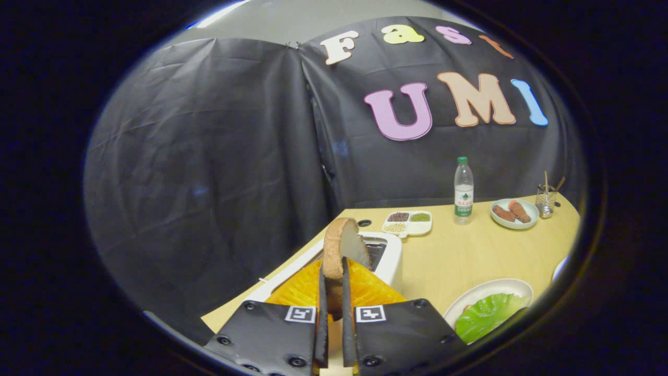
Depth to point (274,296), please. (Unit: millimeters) 82 millimeters
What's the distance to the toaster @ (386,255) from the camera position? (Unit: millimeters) 179 millimeters
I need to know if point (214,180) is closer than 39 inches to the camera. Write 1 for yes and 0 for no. 1
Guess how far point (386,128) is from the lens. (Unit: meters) 0.787 meters
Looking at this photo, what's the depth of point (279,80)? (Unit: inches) 27.1 inches
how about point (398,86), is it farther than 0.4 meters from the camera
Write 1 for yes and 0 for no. 1
